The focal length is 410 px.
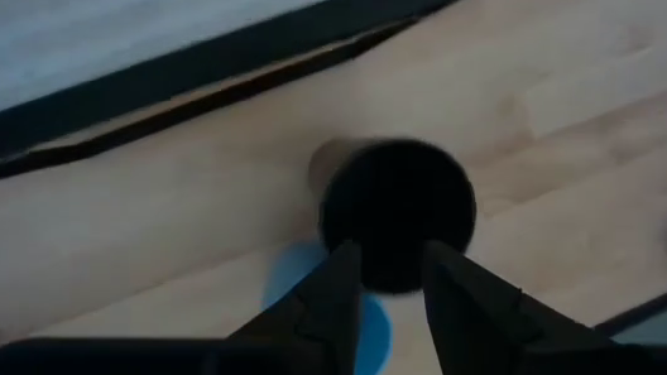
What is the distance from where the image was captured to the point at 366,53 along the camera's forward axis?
29.6 cm

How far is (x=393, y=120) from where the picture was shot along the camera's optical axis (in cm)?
30.9

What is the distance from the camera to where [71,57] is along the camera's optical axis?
270 mm

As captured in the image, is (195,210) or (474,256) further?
(474,256)

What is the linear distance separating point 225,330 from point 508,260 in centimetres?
24.3

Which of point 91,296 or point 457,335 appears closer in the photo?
point 457,335

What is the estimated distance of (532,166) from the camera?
1.098 feet

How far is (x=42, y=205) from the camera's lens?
28.4cm

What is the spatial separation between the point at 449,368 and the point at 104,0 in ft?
0.962

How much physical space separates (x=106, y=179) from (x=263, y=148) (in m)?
0.108

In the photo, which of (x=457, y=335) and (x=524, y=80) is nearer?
(x=457, y=335)

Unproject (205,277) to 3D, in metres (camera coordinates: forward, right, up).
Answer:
(0.311, -0.096, -0.067)

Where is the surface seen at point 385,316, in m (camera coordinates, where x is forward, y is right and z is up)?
(0.234, 0.030, -0.074)

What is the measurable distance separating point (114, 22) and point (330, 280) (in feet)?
0.875

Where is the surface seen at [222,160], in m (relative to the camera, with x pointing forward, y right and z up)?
(0.296, -0.078, 0.019)

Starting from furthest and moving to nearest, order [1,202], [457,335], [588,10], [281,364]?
[588,10] → [1,202] → [457,335] → [281,364]

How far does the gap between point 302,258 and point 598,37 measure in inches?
11.77

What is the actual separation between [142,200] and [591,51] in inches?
14.48

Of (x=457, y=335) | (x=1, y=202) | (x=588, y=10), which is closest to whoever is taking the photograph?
(x=457, y=335)

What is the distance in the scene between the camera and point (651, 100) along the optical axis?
1.117 feet

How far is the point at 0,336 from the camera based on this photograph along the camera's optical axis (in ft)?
0.976

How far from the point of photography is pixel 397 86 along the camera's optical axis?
11.98 inches

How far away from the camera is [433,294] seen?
3.63 inches
